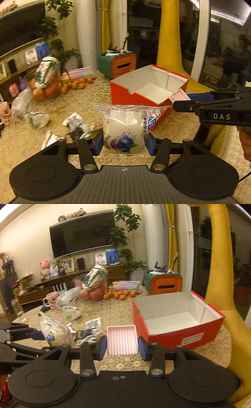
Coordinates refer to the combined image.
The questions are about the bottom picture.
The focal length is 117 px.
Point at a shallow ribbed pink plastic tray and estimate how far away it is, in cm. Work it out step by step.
Location: (121, 339)
Edges: (121, 325), (123, 355)
Size in the image = sqrt((123 - 121)**2 + (355 - 325)**2) = 30 px
Real size ~ 3.8 cm
Distance = focal length * real size / size in the image = 117 * 3.8 / 30 = 14.8 cm
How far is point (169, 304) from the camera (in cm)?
46.2
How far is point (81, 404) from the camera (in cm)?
3.3
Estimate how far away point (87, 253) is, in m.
1.842
